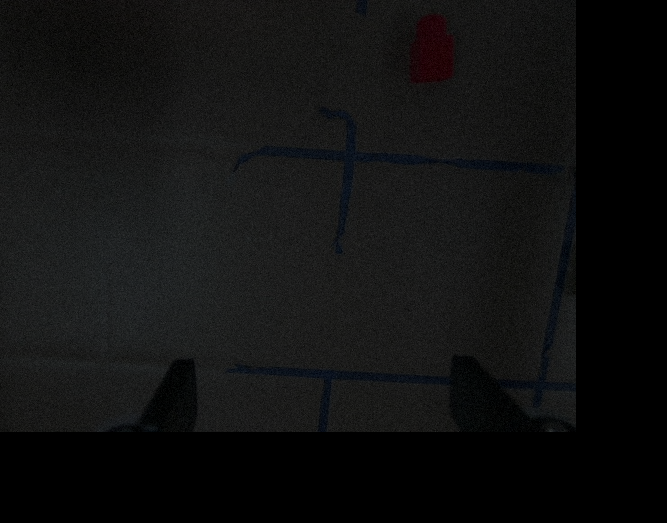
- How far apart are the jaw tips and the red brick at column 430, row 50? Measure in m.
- 0.324 m
